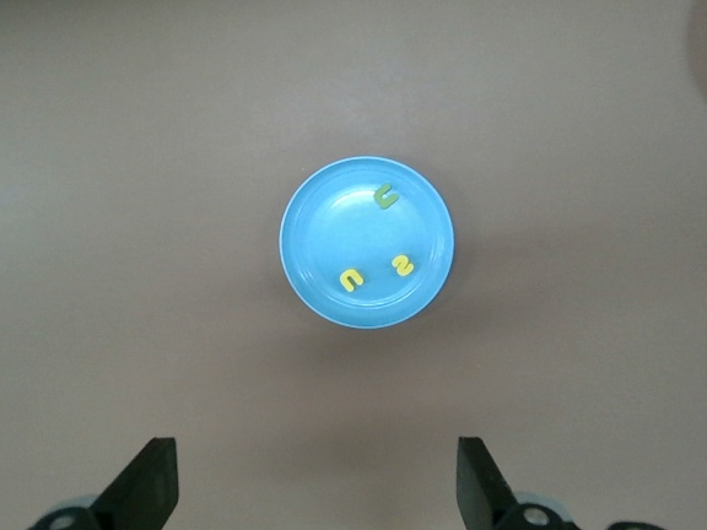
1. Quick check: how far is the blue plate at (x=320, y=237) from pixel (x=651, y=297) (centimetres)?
39.5 centimetres.
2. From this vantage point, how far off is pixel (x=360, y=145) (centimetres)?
54.3 centimetres.
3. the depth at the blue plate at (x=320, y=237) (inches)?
21.9 inches.
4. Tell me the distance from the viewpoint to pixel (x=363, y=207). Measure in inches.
21.7 inches.
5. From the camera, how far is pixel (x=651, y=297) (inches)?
22.0 inches.
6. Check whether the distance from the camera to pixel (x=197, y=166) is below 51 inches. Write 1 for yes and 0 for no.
1
